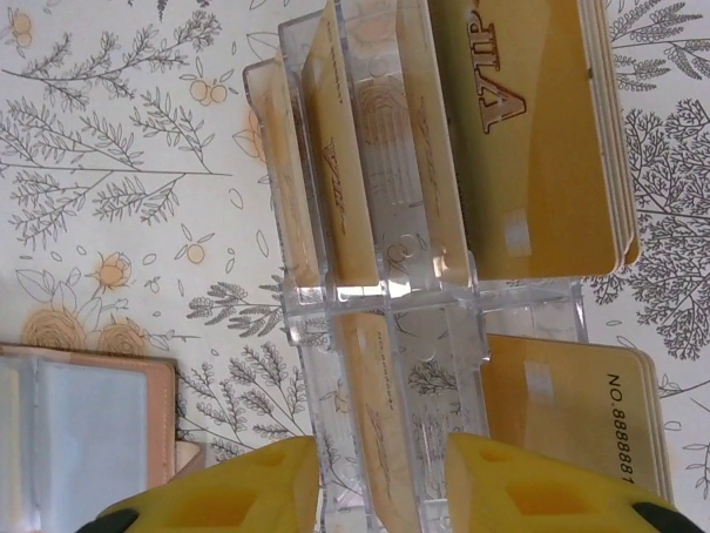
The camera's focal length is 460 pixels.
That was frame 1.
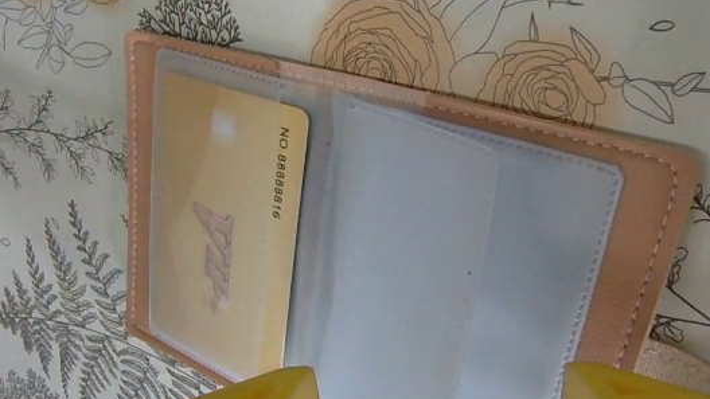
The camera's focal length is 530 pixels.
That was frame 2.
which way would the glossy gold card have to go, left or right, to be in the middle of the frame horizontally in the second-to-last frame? left
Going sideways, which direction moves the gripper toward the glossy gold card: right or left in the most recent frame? left
